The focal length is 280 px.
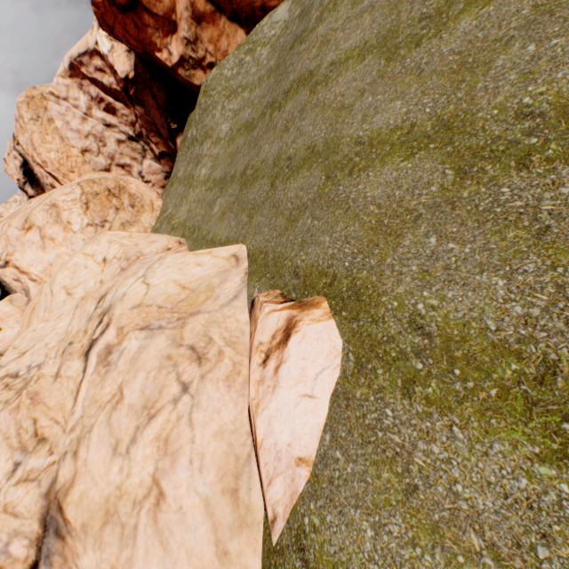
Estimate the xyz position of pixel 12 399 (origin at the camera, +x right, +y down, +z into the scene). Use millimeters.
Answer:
(-8122, 3443, 8508)

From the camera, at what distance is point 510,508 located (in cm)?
250

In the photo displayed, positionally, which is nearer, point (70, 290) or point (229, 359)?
point (229, 359)

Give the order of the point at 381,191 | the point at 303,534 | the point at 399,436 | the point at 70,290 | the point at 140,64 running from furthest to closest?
the point at 140,64
the point at 70,290
the point at 381,191
the point at 303,534
the point at 399,436

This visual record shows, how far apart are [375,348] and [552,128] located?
3408mm

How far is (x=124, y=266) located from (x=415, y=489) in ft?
46.3

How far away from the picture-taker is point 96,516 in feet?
17.2

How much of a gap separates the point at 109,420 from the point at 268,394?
416 cm

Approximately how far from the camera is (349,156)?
20.4ft

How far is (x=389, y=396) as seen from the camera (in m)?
3.50

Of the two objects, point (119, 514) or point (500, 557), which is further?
point (119, 514)

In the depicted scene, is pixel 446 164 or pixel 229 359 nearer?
pixel 446 164

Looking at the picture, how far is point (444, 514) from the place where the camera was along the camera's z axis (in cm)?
275

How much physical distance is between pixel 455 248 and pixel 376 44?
6.71m

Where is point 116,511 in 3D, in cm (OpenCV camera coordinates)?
(-303, 408, 511)

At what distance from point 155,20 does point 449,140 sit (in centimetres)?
2761

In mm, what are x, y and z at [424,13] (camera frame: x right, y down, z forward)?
(3088, -5970, 6273)

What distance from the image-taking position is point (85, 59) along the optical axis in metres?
39.6

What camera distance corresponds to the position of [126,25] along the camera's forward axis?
22.4m

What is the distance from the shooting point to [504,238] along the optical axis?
3.31 metres

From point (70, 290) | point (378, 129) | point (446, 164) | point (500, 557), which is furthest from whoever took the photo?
point (70, 290)

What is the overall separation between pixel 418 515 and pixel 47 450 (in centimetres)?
818

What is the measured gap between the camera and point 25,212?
80.8 ft
